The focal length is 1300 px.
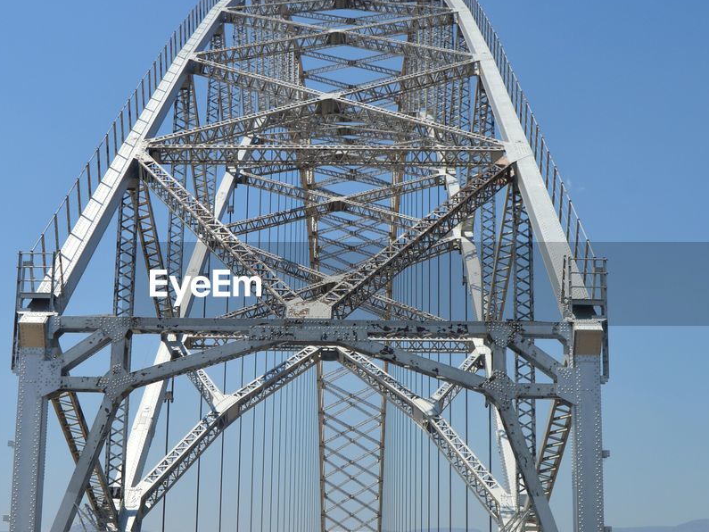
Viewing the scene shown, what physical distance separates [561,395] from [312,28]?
22.5m

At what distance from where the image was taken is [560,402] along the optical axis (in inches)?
1034

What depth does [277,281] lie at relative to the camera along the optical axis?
2837 cm

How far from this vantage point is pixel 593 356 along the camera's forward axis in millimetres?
26184

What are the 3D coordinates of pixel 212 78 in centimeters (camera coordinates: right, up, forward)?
(-416, 550, 3808)

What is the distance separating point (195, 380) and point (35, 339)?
49.9 feet

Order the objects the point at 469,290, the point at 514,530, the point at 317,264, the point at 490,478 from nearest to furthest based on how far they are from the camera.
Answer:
the point at 514,530 < the point at 490,478 < the point at 469,290 < the point at 317,264

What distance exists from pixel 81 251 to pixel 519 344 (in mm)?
9489

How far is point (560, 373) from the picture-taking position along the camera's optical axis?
86.2ft

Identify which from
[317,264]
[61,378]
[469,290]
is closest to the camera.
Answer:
[61,378]

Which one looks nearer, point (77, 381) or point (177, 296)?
point (77, 381)

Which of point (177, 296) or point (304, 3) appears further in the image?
point (304, 3)

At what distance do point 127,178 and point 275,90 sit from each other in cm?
859

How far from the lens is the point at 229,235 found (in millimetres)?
29256

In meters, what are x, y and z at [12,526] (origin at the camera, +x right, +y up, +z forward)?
(-6.71, -5.10, 25.19)

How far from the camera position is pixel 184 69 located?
3773 centimetres

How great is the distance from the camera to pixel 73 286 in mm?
27635

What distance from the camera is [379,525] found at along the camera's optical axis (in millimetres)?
77206

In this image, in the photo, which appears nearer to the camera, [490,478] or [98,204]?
[98,204]

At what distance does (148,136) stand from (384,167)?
5.88m

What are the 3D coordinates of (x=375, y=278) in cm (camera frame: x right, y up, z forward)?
(46, -29, 2932)

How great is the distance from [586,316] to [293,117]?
12.0m

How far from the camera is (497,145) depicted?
30.8m
